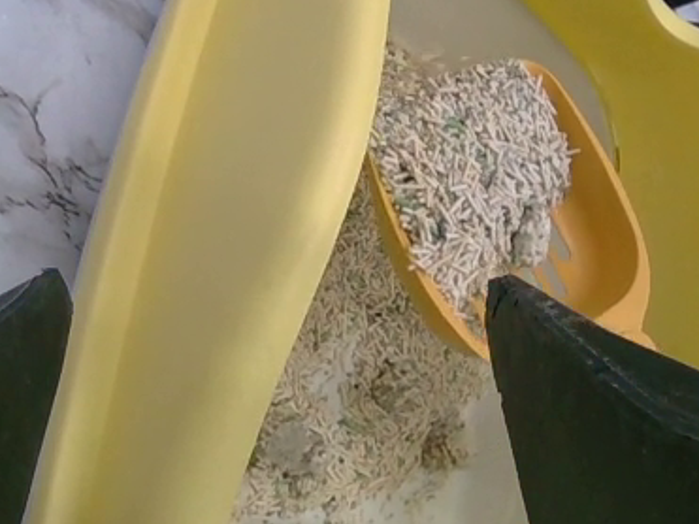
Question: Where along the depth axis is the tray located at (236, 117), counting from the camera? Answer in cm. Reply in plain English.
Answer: 21.6 cm or so.

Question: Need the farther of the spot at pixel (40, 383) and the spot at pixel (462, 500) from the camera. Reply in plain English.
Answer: I think the spot at pixel (462, 500).

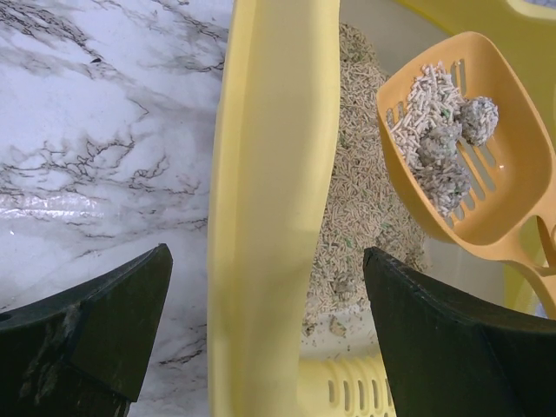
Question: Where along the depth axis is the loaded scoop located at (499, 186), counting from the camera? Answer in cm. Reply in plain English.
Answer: 20.8 cm or so.

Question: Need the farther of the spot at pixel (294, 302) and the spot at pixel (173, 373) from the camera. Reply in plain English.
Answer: I think the spot at pixel (173, 373).

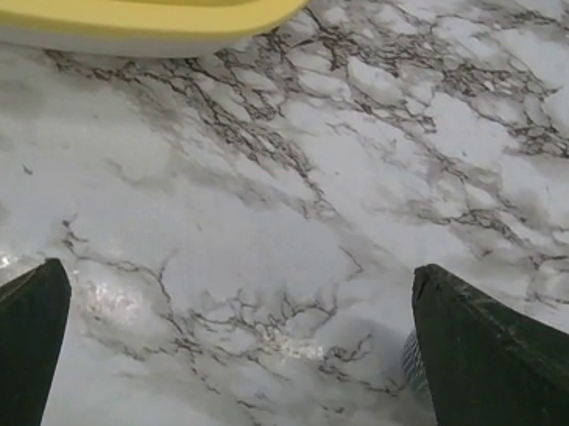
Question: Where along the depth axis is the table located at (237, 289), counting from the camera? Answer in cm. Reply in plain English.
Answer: 31.8 cm or so.

